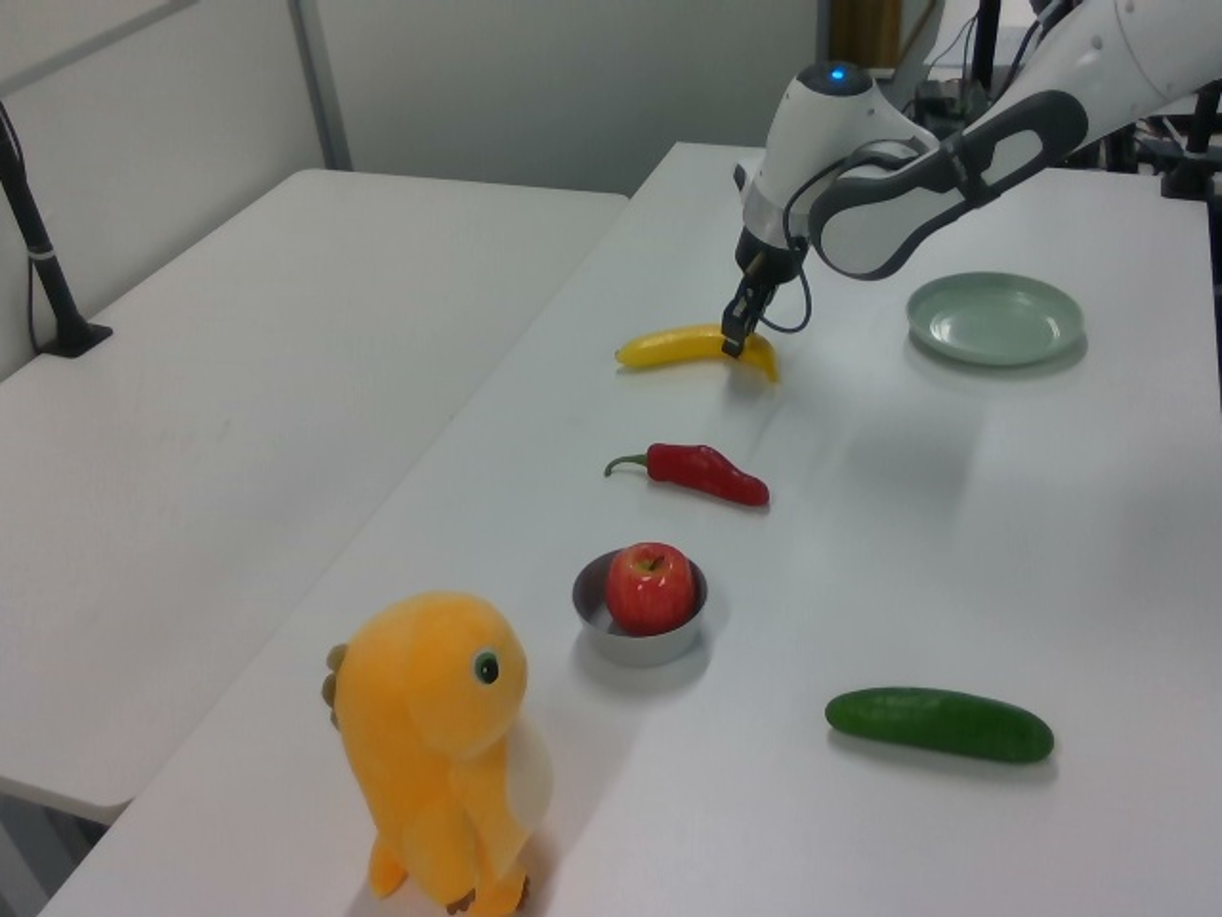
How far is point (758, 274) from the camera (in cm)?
124.8
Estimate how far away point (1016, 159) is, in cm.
97.6
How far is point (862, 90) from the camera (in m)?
1.090
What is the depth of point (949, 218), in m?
1.027
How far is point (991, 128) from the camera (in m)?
0.973
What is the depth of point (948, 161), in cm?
99.7
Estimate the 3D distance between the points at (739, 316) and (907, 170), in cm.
28.4
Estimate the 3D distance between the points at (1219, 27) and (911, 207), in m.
0.265
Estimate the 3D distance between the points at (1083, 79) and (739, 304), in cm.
42.7
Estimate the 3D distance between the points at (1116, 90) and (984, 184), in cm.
12.2
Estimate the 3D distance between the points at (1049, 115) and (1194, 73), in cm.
11.0
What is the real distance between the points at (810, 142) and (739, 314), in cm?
21.5
